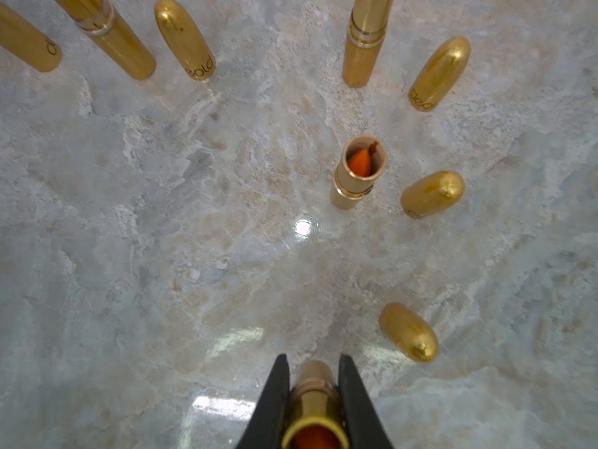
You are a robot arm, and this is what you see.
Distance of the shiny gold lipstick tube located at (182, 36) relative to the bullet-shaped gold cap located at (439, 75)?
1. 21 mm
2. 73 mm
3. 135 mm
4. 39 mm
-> 3. 135 mm
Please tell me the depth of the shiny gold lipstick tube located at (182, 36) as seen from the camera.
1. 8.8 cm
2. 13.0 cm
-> 2. 13.0 cm
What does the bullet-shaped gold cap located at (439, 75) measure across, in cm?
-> 1.8 cm
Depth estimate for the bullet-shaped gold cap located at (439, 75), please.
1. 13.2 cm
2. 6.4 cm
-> 1. 13.2 cm
